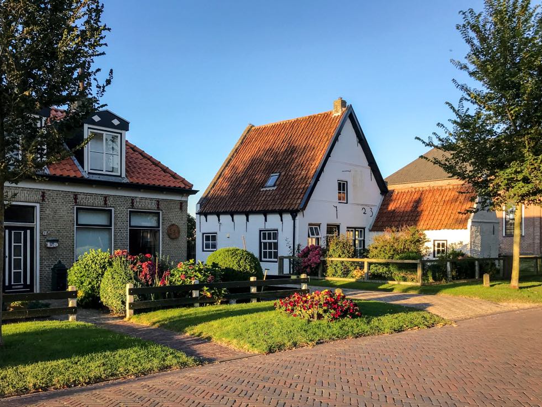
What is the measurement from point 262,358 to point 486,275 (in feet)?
43.5

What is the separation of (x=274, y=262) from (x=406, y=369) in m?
16.7

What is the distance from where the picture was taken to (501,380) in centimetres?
702

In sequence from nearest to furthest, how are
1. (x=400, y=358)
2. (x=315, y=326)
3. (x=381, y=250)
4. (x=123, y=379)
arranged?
(x=123, y=379) → (x=400, y=358) → (x=315, y=326) → (x=381, y=250)

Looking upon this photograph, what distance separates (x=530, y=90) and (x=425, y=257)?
11036 mm

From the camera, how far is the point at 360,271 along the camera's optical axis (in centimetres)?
2058

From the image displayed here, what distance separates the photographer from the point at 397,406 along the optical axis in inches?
229

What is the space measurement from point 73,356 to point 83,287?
6053 millimetres

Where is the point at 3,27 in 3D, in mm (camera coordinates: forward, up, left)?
(7726, 2872, 4367)

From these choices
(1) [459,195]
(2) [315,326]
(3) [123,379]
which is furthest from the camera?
(1) [459,195]

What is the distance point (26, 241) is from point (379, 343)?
11169 millimetres

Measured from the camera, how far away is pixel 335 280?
20.5 metres

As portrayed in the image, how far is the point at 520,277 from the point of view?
76.0ft

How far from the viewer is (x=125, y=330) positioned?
10.1 meters

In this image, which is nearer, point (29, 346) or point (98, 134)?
point (29, 346)

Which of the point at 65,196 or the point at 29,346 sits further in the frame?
the point at 65,196

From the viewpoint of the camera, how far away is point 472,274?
2122 cm

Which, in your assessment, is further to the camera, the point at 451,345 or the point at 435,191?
the point at 435,191

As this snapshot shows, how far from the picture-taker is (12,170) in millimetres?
8015

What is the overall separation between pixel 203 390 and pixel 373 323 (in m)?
5.73

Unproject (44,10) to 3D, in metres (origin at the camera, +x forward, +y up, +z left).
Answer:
(8.04, 3.27, 3.85)

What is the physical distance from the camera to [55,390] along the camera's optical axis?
6343 mm

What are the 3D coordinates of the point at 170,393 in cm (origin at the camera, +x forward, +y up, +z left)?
(617, -246, 131)
